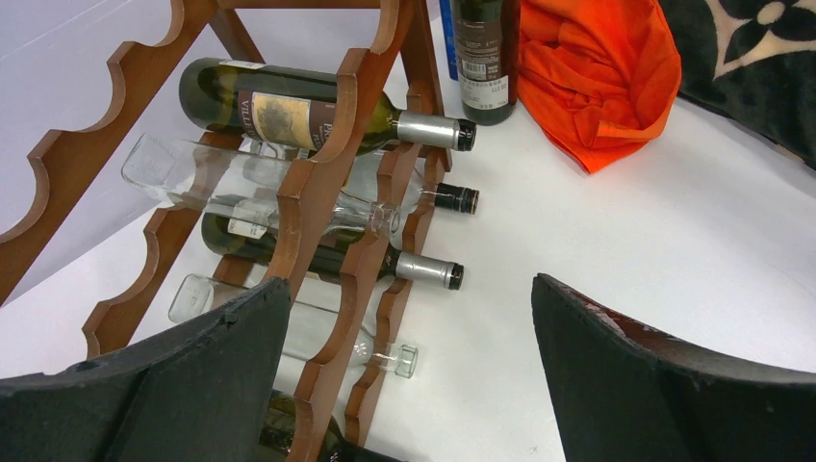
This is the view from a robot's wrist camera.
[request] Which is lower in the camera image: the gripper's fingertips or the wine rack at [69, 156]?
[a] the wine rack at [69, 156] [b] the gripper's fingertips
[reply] b
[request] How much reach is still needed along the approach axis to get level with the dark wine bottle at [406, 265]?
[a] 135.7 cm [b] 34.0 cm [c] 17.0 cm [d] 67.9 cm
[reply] c
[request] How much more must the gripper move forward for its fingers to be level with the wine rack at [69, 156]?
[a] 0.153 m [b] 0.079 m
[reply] a
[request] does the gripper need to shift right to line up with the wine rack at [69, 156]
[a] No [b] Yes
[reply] a
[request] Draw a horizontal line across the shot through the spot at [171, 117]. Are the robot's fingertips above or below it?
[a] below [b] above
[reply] a
